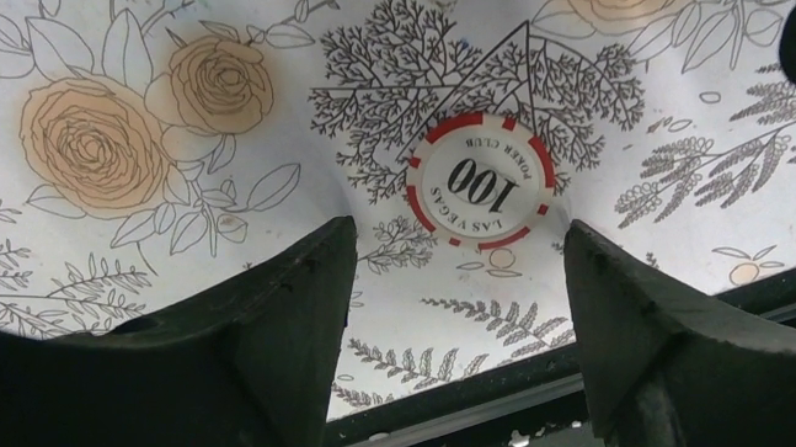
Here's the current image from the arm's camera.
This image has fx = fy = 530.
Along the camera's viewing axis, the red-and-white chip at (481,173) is 14.6 centimetres out.
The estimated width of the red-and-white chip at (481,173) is 4.1 centimetres.
